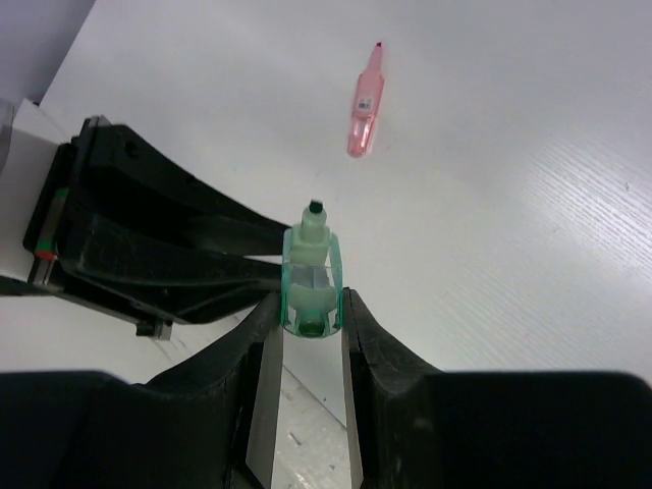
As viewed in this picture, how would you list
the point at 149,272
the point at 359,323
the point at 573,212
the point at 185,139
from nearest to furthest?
the point at 359,323
the point at 149,272
the point at 573,212
the point at 185,139

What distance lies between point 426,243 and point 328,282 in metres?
0.268

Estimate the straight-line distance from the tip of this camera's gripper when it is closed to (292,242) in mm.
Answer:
29

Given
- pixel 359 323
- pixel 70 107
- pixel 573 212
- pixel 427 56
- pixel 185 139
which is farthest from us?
pixel 70 107

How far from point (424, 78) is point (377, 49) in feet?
0.193

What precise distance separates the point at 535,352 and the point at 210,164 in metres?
0.402

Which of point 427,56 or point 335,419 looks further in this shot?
point 335,419

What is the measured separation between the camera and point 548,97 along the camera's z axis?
36.4 centimetres

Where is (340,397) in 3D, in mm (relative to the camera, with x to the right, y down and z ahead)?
(14, 161, 430)

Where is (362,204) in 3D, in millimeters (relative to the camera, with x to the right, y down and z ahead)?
(36, -45, 422)

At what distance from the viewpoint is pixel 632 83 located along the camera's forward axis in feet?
1.125

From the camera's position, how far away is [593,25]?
352mm

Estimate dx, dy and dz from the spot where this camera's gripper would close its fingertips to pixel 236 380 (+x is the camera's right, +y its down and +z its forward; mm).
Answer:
(-11, 5, -76)

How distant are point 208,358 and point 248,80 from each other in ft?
1.448

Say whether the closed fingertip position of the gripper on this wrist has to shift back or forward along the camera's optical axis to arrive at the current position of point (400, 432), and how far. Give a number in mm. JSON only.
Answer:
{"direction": "back", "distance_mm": 100}

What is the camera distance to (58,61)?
0.590m

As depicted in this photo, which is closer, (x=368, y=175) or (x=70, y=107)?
(x=368, y=175)

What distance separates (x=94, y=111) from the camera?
0.543 metres

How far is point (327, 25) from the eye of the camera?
433 millimetres

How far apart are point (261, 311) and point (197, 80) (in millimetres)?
452

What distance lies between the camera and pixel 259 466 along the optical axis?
91mm

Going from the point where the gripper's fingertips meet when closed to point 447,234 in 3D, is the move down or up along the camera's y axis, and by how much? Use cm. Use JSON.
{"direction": "up", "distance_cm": 3.2}

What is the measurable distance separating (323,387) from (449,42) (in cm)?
37.8

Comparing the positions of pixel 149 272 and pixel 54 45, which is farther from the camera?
pixel 54 45

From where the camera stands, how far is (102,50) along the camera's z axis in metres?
0.539

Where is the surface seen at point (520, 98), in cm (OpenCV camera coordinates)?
(17.9, -13.9, 37.2)

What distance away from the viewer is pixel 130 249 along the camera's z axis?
0.531ft
